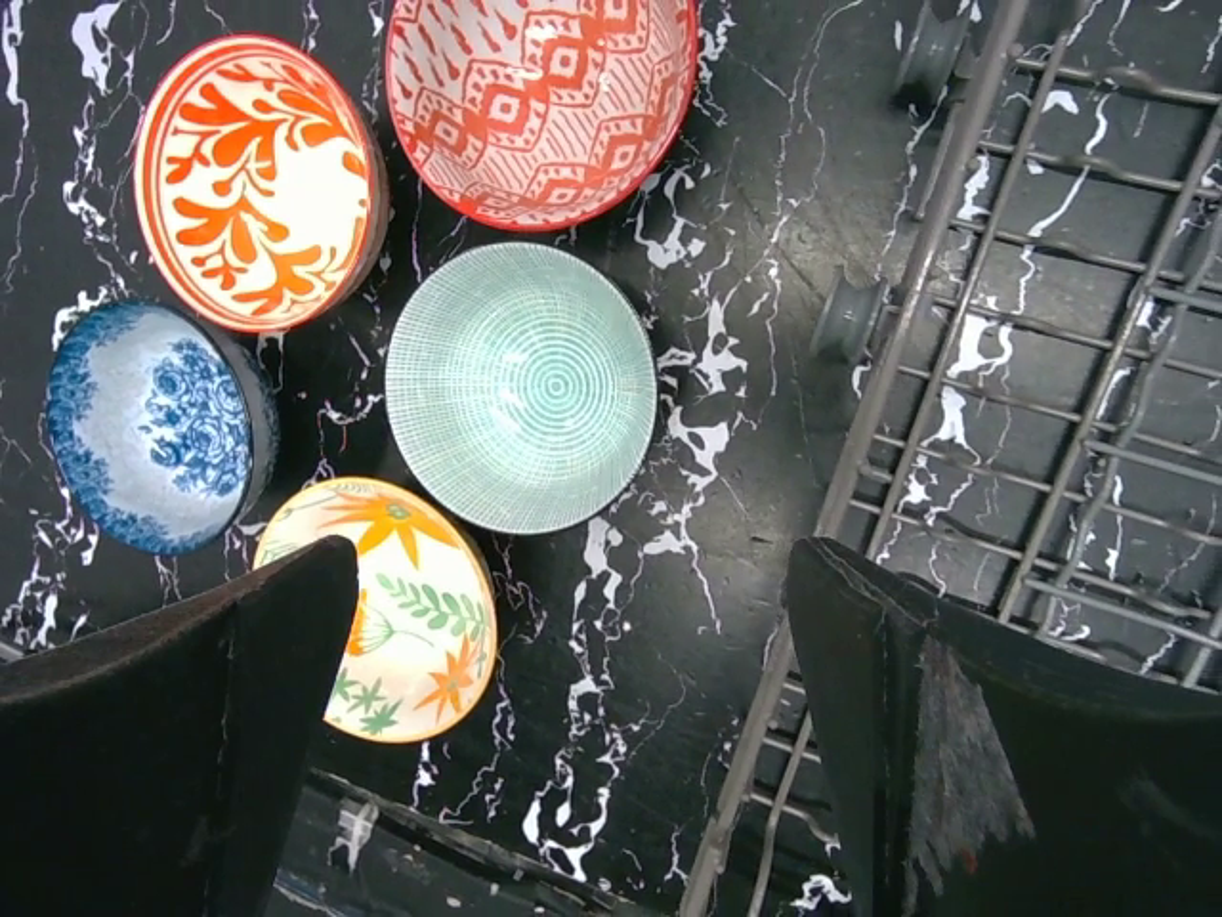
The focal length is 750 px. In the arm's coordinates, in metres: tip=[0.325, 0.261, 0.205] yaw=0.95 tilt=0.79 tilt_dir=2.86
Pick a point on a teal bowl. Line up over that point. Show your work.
Teal bowl: pixel (524, 386)
Going straight down, the gripper lands at: (719, 444)
Gap right in the image ≈ -0.081 m
Gap up in the image ≈ 0.024 m
Image right, in the arm's axes = (cos(yaw), sin(yaw)) = (cos(0.95), sin(0.95)) = (0.582, 0.813)
Image up, in the arm's axes = (-sin(yaw), cos(yaw)) = (-0.813, 0.582)
Move = gap right × image right + gap up × image up = -0.081 × (0.582, 0.813) + 0.024 × (-0.813, 0.582) = (-0.067, -0.052) m
Goal = tip + move = (0.325, 0.261) + (-0.067, -0.052) = (0.258, 0.209) m
Distance to move = √((-0.067)² + (-0.052)²) = 0.085 m
Lined up before the move (within 0.02 m)? 0.085 ≥ 0.02, so no
